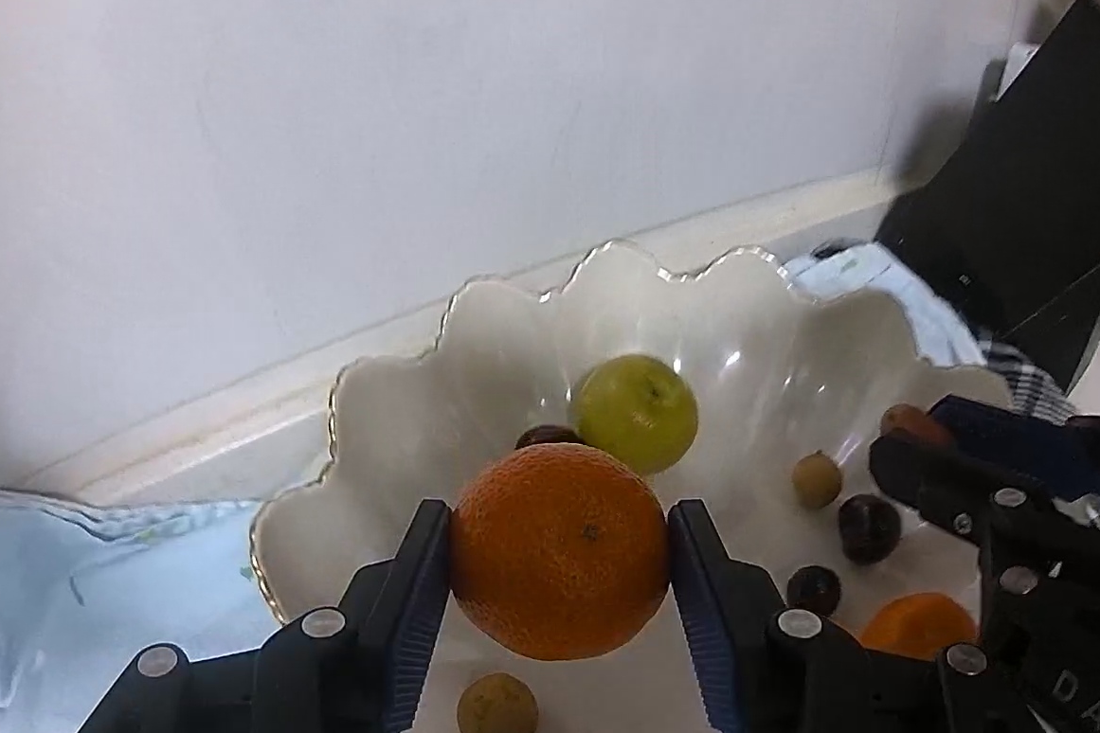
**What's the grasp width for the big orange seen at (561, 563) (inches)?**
about 1.7 in

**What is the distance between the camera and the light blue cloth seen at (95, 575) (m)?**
about 0.189 m

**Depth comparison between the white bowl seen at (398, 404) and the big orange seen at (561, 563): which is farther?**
the white bowl

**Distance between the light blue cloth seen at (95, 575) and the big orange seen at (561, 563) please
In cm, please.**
about 23.8 cm

